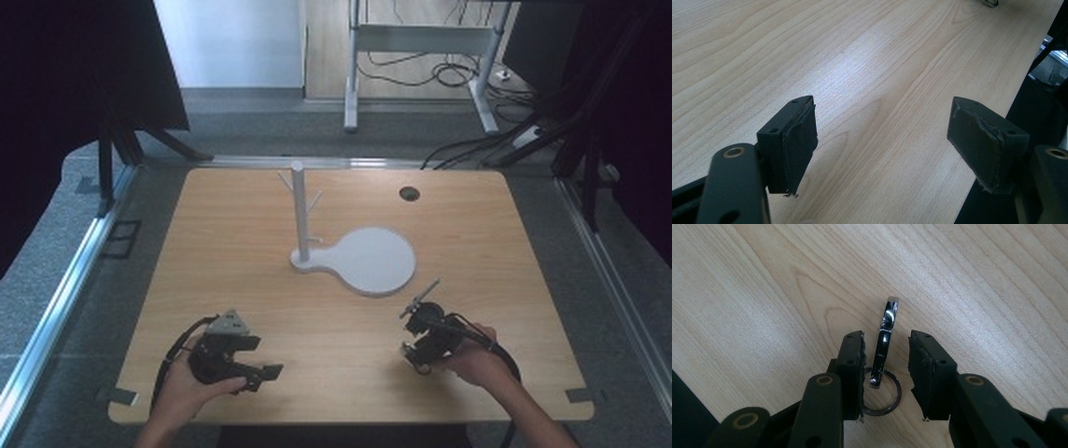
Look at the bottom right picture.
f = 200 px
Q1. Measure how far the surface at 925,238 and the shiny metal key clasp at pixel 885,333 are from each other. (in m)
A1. around 0.060m

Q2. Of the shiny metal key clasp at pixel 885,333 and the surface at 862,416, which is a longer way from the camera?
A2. the surface at 862,416

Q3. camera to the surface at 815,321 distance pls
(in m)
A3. around 0.119m

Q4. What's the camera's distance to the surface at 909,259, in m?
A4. around 0.113m

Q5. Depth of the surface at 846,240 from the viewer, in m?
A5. around 0.115m

